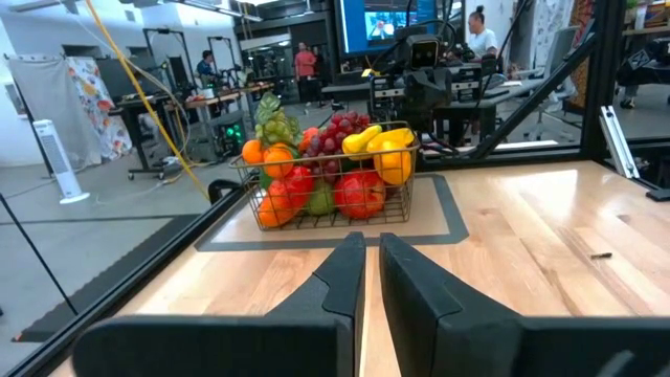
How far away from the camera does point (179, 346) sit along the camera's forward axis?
36mm

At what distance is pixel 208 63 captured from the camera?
513.9 cm

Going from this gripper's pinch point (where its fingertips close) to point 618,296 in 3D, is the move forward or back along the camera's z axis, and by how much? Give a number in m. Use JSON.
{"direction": "forward", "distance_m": 0.211}

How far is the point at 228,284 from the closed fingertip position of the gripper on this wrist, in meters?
0.36

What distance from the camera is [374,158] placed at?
487mm

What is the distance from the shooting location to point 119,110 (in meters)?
4.21

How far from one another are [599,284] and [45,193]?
18.176 feet

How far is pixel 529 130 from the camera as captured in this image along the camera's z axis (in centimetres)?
350.6

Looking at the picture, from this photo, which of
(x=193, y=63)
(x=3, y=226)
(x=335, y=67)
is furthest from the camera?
(x=193, y=63)

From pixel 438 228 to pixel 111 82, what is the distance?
491.2 centimetres

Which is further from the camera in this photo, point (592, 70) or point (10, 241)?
point (10, 241)

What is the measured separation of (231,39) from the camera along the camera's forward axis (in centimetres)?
538.4

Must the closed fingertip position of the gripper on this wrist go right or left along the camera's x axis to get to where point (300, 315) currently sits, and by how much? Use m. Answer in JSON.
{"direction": "left", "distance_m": 0.016}

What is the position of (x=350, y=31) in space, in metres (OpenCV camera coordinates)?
(0.051, -0.651, 1.375)

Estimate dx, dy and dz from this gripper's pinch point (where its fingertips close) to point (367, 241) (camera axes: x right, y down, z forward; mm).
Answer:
(33, 52, 375)

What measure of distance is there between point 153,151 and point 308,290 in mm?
5443

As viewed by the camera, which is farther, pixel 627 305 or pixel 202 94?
pixel 202 94

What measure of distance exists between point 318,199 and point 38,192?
5370mm

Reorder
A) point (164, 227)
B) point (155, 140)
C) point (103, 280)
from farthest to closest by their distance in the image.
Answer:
point (155, 140) → point (164, 227) → point (103, 280)

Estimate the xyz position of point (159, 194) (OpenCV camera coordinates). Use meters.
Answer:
(-1.964, 0.026, 3.725)

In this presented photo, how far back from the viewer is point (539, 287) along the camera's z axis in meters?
0.35

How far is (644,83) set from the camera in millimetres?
815

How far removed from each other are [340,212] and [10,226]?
417.0cm

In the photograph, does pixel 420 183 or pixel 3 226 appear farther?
pixel 3 226

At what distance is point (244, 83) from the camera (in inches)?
214.12

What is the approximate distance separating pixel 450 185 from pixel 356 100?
3.047ft

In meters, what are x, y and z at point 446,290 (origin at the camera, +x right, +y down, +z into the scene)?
(0.022, 0.020, 0.067)
